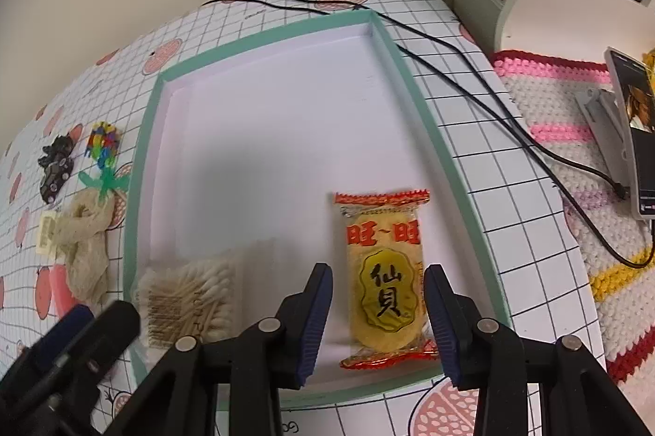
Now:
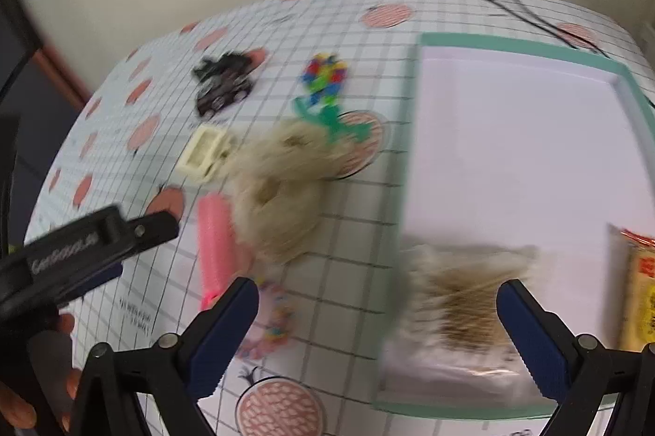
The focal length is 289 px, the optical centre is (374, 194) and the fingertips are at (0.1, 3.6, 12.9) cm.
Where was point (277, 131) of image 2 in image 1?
[72, 205]
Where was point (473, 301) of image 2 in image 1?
[167, 307]
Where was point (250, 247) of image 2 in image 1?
[76, 299]
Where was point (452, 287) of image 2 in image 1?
[155, 298]
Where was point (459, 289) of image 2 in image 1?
[158, 299]
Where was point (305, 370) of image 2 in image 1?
[128, 382]
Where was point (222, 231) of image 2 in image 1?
[64, 293]
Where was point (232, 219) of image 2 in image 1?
[66, 281]
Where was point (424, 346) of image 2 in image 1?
[146, 347]
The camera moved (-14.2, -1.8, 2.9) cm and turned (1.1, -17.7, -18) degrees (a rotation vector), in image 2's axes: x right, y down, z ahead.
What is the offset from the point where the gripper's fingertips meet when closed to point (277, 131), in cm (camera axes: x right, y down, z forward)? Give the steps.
Same point in image 1: (72, 205)
Lens distortion: too large to triangulate
Estimated depth ≈ 20.5 cm
Right of the camera ≈ -7.3 cm
Down from the camera ≈ -4.8 cm
From the fingertips = (right, down, depth) - fingertips = (-7.3, -4.8, 20.5) - (0.1, 3.6, 12.9) = (-7.4, -8.4, 7.6) cm
Is that point where the fingertips would close? no
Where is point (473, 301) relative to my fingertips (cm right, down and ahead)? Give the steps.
Same point in image 1: (167, 307)
Lens distortion: too large to triangulate
Estimated depth ≈ 13.1 cm
Right of the camera ≈ 4.9 cm
Down from the camera ≈ 5.3 cm
From the fingertips = (right, down, depth) - fingertips = (4.9, 5.3, 13.1) - (0.1, 3.6, 12.9) = (4.8, 1.7, 0.2) cm
Is that point where the fingertips would close? maybe
